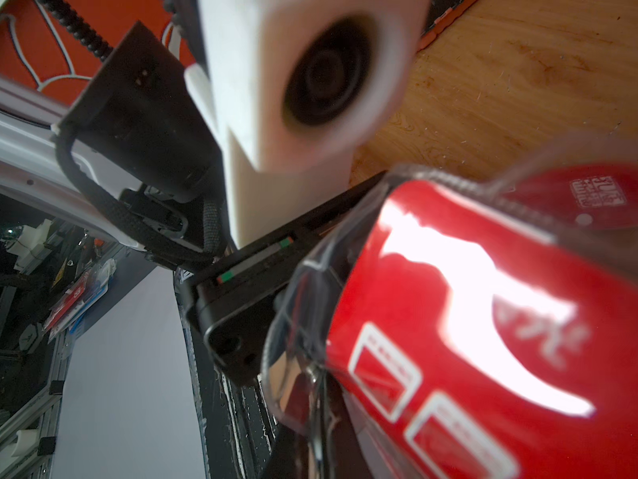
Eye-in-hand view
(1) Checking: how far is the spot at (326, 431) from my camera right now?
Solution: Relative to the camera, the spot at (326, 431) sits at a depth of 70 millimetres.
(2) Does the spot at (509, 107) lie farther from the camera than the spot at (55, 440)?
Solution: no
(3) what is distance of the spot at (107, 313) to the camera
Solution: Measured from the camera, the spot at (107, 313) is 646 millimetres away.
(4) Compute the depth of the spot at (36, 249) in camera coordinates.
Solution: The spot at (36, 249) is at a depth of 1044 millimetres.
